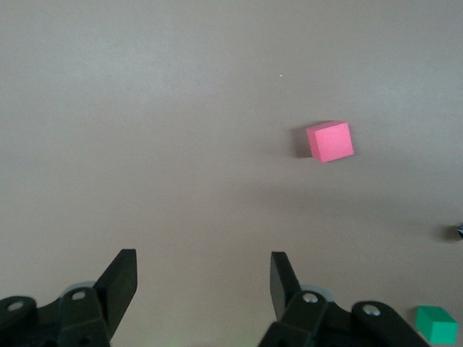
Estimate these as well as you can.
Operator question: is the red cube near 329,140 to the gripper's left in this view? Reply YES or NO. NO.
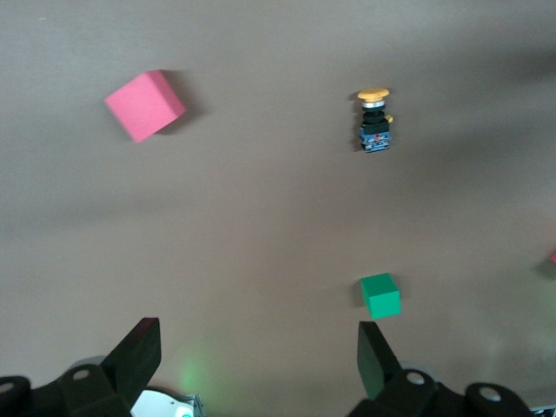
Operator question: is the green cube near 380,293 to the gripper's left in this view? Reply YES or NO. NO.
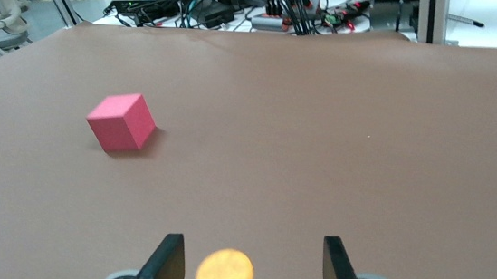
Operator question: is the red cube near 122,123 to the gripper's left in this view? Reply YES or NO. YES.
